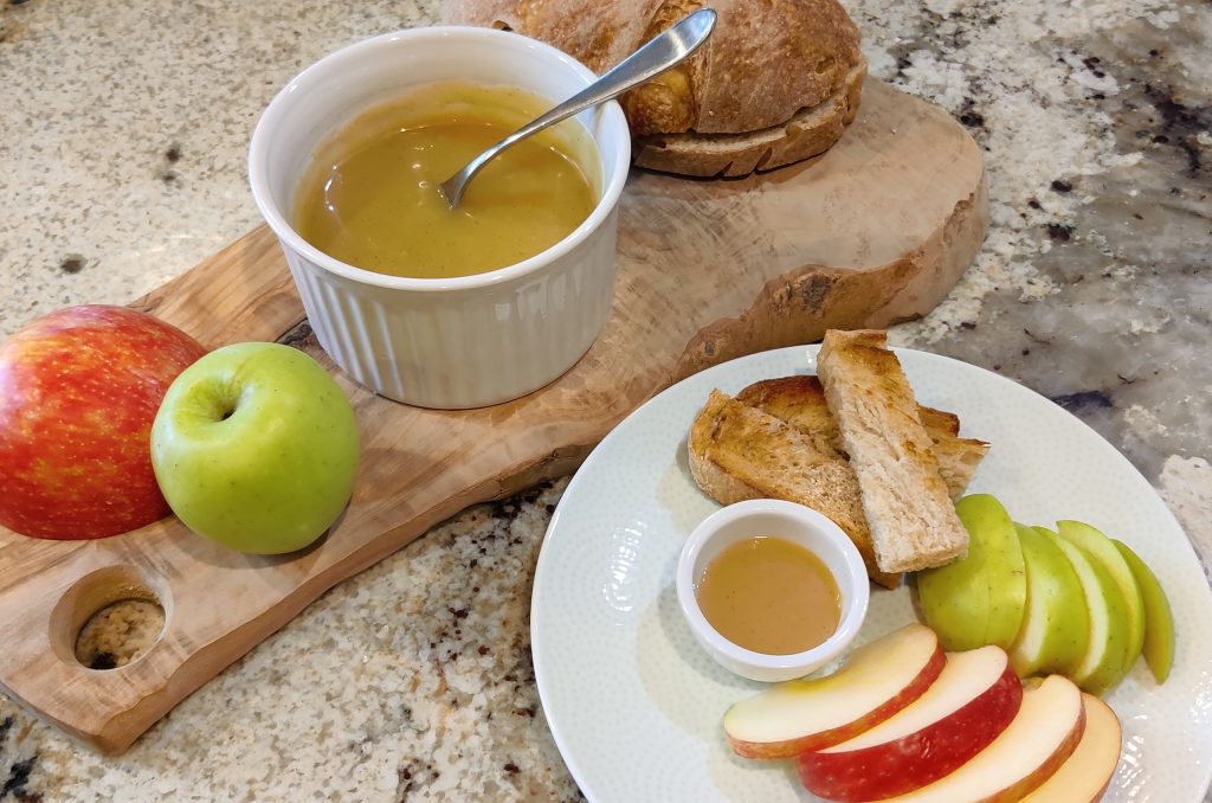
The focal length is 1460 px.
Seen from the camera, the toasted bread slice at pixel 826,435 lies at a depth of 532 mm.
The surface at 616,461 lies at roughly 526 mm from the camera.
Looking through the camera, the metal spoon is about 516 mm away.
From where the picture was taken, the surface at 533,172 is about 540 mm away.
The estimated distance from the red apple slice at pixel 838,698 to the toasted bread slice at pixel 826,435 is 106 mm.
